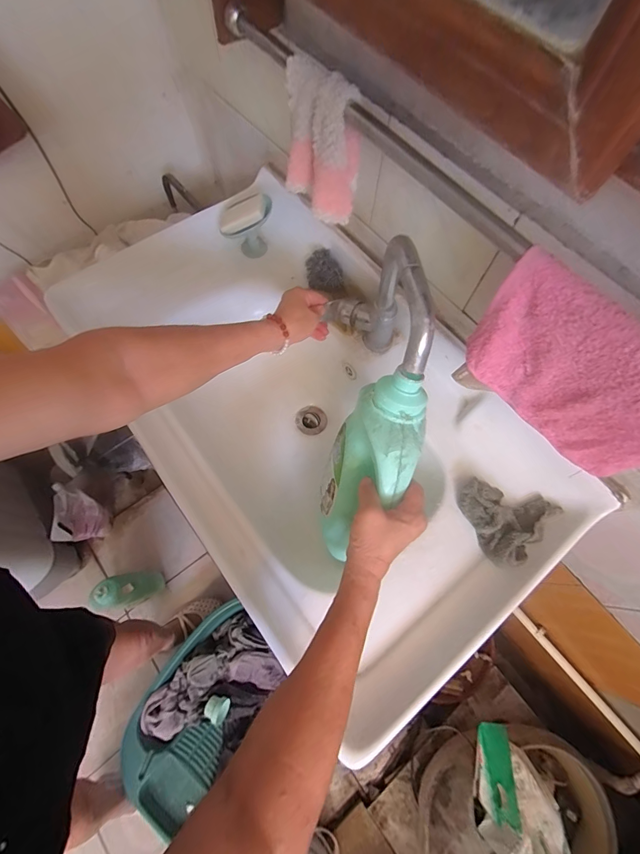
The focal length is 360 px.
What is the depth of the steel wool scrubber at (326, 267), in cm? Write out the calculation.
Edges: (324, 248), (324, 293)
True size ≈ 7.8 cm
Size in pixels = 293 - 248 = 45 px
Distance from the camera = focal length * true size / size in pixels = 360 * 7.8 / 45 = 62.4 cm
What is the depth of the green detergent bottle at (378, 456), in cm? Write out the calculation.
Edges: (422, 379), (332, 557)
True size ≈ 23.5 cm
Size in pixels = sqrt((422 - 332)^2 + (557 - 379)^2) = 199 px
Distance from the camera = focal length * true size / size in pixels = 360 * 23.5 / 199 = 42.5 cm
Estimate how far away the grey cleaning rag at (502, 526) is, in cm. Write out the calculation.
Edges: (458, 483), (538, 542)
True size ≈ 13.6 cm
Size in pixels = sqrt((538 - 458)^2 + (542 - 483)^2) = 99 px
Distance from the camera = focal length * true size / size in pixels = 360 * 13.6 / 99 = 49.5 cm
